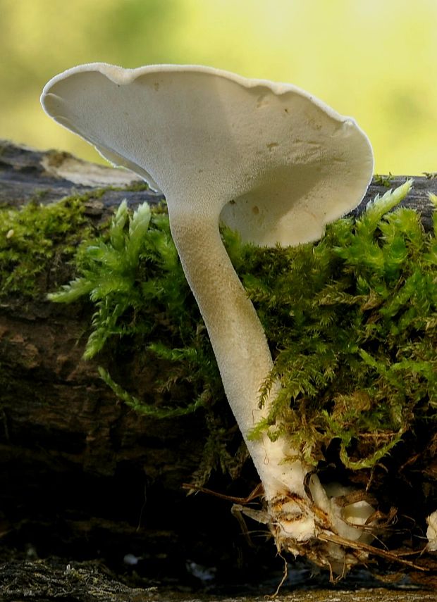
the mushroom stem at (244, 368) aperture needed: 0.006 m
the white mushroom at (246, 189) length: 0.059 m
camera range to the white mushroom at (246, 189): 0.098 m
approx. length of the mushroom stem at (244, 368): 0.043 m
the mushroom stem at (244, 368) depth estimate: 0.098 m
